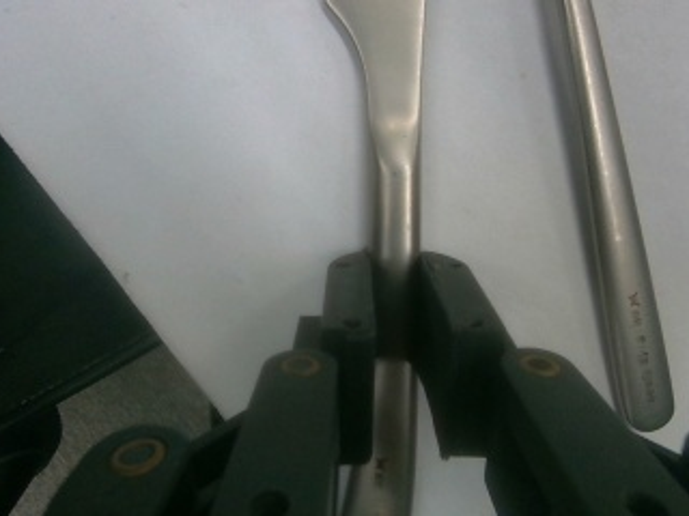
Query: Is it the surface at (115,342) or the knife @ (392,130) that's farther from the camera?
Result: the surface at (115,342)
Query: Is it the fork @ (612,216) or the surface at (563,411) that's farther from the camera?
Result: the fork @ (612,216)
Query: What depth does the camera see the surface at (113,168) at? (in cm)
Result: around 10.3 centimetres
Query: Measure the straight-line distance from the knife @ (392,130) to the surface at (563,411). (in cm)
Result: around 6.0 centimetres
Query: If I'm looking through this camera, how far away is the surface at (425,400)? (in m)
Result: around 0.095 metres
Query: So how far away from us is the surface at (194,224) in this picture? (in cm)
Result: around 10.6 centimetres
